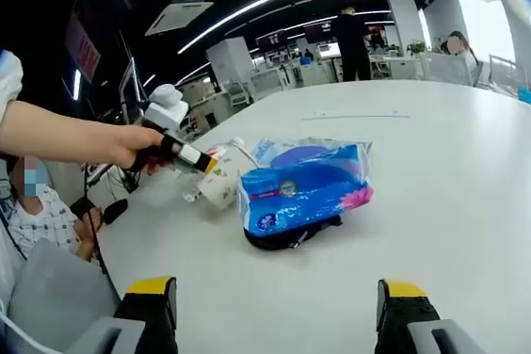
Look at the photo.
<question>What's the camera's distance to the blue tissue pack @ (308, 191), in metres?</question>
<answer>0.206 metres</answer>
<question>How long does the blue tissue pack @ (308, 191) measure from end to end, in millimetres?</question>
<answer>138 millimetres</answer>
